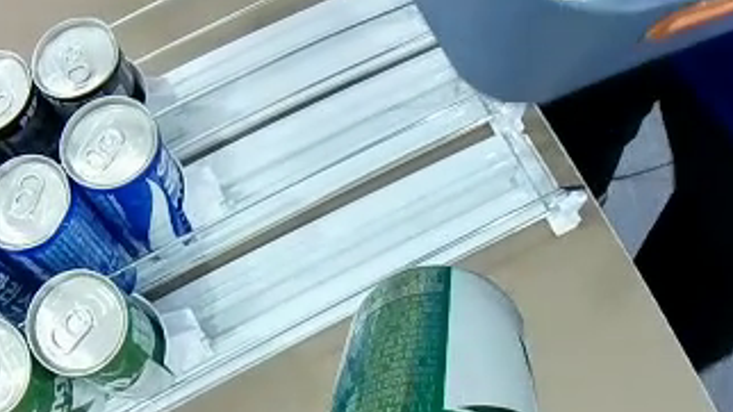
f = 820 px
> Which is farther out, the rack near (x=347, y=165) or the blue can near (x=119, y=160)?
rack
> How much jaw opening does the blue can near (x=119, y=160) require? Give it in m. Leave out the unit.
0.045
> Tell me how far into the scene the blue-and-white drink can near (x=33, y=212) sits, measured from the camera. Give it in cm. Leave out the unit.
37.9
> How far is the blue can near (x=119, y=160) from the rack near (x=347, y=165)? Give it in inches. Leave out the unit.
7.2
